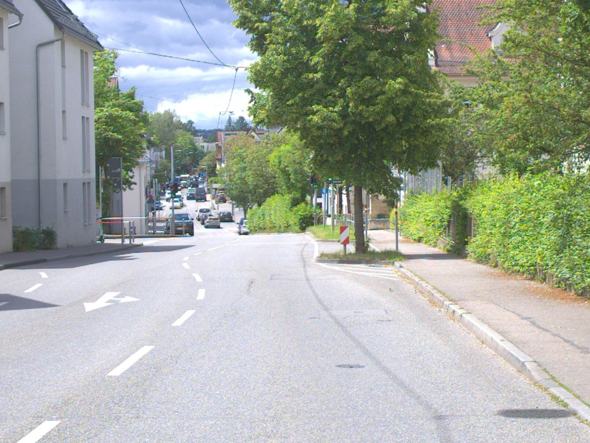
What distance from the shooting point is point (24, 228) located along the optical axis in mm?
51483

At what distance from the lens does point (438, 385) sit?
1296cm

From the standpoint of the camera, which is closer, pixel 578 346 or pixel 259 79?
pixel 578 346

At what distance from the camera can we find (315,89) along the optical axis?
1615 inches

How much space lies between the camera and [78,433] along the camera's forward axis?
10226 mm

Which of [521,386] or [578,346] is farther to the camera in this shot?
[578,346]

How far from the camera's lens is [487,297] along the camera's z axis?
23.3m

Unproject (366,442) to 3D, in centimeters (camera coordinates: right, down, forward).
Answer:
(47, 143, 967)

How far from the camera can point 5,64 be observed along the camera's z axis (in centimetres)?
4890

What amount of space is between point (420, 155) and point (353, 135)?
2935 mm

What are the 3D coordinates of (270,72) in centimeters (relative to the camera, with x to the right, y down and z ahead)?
(-66, -402, 4063)

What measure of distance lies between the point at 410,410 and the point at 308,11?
3069 centimetres

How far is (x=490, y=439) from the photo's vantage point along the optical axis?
9.96 metres

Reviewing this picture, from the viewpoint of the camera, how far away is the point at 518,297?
22850 millimetres

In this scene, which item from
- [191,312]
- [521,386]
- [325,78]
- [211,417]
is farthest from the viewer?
[325,78]

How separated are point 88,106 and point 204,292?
118 feet

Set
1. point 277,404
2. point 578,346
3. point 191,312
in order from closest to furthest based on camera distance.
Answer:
point 277,404
point 578,346
point 191,312

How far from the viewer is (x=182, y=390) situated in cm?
1263

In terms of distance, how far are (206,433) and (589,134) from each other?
14.1 m

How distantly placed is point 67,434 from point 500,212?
24885 mm

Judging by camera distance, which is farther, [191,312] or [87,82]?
[87,82]

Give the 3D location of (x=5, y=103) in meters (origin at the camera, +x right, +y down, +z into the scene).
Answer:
(-9.46, -3.85, 48.81)

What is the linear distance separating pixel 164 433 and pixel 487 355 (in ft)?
20.5
